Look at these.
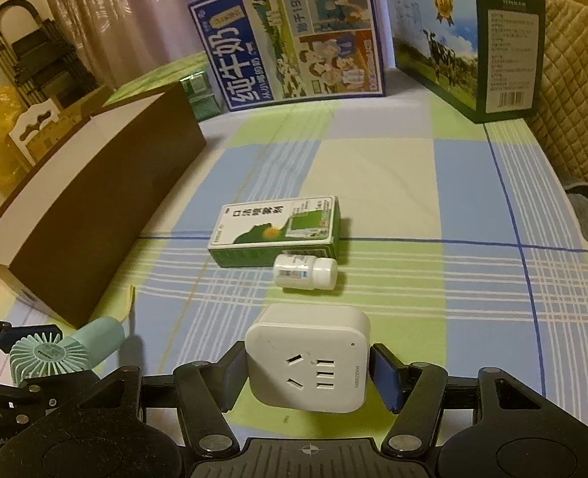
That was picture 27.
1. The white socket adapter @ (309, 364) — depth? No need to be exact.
about 122 millimetres
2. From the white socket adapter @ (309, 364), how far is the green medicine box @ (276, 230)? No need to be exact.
about 168 millimetres
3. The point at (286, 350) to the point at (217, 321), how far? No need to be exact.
about 158 millimetres
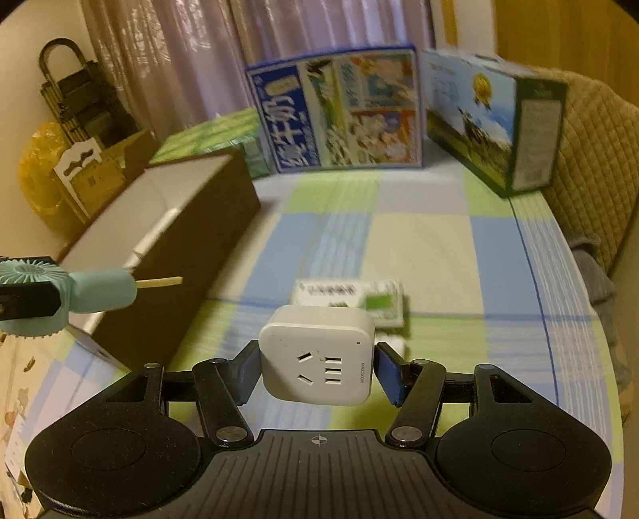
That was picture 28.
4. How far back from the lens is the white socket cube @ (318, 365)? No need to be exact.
about 127 millimetres
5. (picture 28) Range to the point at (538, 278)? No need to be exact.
about 298 millimetres
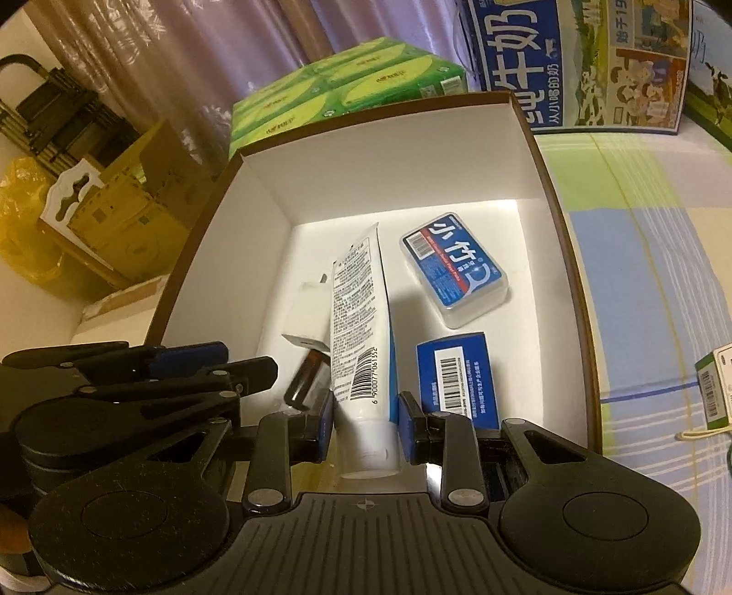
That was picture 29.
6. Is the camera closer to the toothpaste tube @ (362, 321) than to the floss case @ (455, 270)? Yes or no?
yes
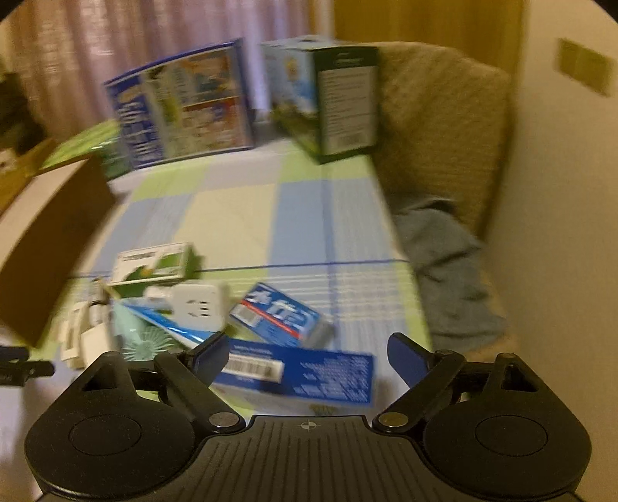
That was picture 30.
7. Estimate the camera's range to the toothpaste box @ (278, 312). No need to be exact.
about 263 millimetres
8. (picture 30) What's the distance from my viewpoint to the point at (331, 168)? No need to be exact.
about 469 millimetres
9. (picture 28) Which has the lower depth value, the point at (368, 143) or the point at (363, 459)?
the point at (363, 459)
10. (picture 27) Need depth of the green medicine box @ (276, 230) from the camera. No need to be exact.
about 279 millimetres
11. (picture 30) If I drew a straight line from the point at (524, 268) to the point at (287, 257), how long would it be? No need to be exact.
about 683 millimetres
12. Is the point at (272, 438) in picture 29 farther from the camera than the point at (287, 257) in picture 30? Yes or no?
no
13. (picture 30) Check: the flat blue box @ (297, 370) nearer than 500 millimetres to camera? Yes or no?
yes
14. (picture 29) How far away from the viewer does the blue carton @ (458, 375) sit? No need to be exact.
about 172 millimetres
